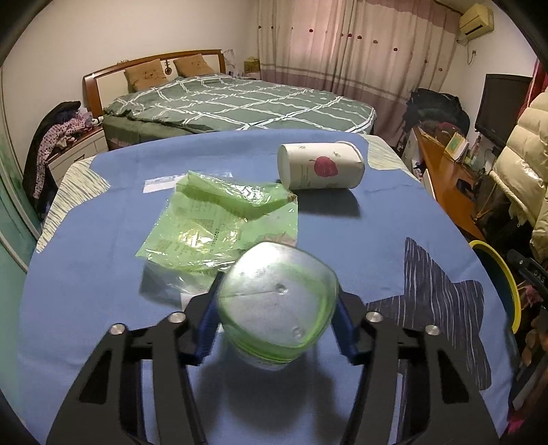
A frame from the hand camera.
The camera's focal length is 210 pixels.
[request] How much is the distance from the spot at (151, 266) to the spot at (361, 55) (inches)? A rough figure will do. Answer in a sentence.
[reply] They're about 125 in apart.
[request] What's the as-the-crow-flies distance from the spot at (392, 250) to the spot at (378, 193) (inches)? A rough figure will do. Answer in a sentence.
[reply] That's roughly 4 in.
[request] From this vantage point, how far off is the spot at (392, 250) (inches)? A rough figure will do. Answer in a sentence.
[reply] That's 8 in.
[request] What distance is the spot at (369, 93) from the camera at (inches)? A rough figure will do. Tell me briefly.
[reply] Maybe 87 in.
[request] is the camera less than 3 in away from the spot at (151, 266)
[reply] no
